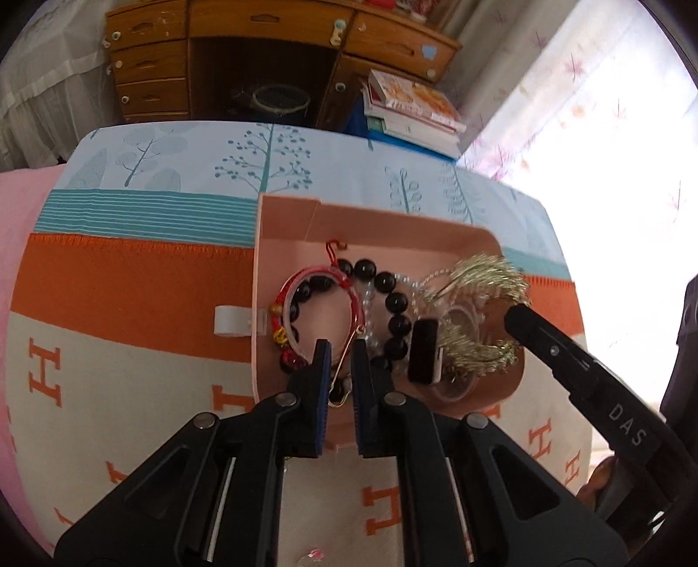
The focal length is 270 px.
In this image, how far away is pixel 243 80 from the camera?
88.5 cm

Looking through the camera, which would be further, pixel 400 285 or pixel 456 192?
pixel 456 192

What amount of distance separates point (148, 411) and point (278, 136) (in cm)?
25.4

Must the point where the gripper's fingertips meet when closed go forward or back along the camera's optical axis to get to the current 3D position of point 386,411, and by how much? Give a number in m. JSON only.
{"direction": "back", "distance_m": 0.057}

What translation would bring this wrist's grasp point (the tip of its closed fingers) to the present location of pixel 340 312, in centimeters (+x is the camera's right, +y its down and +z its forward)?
(-0.2, -0.9, 4.6)

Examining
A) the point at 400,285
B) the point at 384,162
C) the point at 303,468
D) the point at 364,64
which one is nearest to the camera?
the point at 303,468

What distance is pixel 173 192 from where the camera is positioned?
178 millimetres

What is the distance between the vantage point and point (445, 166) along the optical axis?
0.287m

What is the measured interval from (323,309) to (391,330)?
4.7cm

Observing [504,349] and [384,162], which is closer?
[504,349]

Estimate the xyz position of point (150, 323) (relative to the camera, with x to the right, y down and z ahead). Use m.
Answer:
(-0.124, 0.032, 0.139)

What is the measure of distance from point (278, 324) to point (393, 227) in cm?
10.1

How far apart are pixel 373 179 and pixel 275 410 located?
21.9cm

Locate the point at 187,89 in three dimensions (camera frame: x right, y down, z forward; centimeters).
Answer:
(-55.0, -65.7, 66.5)

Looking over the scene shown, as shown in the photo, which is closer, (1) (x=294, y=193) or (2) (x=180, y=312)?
(2) (x=180, y=312)

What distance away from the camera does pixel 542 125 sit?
1.243 feet

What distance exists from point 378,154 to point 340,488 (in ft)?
0.970

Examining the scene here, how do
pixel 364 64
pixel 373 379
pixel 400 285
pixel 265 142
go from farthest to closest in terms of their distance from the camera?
1. pixel 364 64
2. pixel 265 142
3. pixel 400 285
4. pixel 373 379

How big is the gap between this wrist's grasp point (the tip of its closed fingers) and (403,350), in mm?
51

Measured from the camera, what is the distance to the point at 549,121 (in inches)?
13.98

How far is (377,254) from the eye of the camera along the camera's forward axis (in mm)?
203

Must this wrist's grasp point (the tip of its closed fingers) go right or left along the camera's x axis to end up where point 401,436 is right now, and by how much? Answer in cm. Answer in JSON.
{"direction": "right", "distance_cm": 1.7}

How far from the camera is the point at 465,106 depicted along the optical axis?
2.112 ft

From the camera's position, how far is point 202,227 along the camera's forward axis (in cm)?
17.5

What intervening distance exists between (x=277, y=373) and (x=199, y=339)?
0.177ft

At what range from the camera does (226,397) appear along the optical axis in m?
0.138

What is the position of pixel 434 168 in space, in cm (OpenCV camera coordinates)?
(10.5, -12.1, 27.9)
